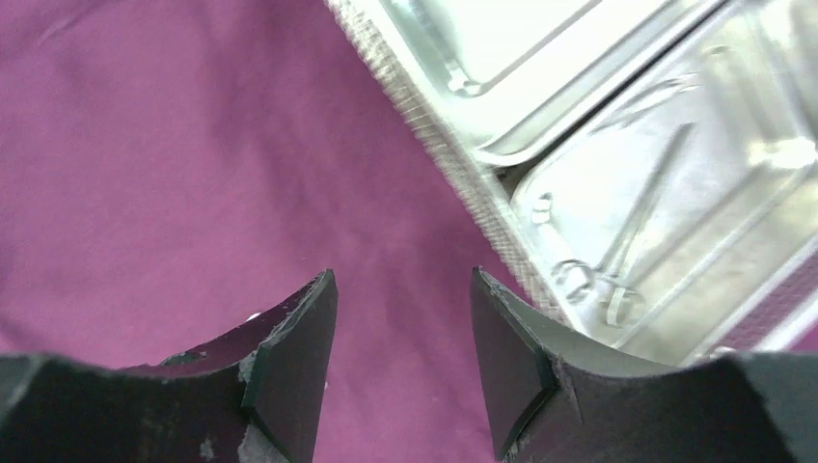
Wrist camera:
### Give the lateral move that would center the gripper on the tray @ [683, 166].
Best guess: 18.6 centimeters right.

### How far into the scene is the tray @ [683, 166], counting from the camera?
I'd say 27.6 centimeters.

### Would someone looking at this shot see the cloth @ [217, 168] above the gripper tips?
Yes.

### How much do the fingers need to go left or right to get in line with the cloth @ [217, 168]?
Just about 9.6 centimeters left.

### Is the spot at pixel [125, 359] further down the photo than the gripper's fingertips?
Yes.

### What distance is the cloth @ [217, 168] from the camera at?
It's roughly 21.4 centimeters from the lens.

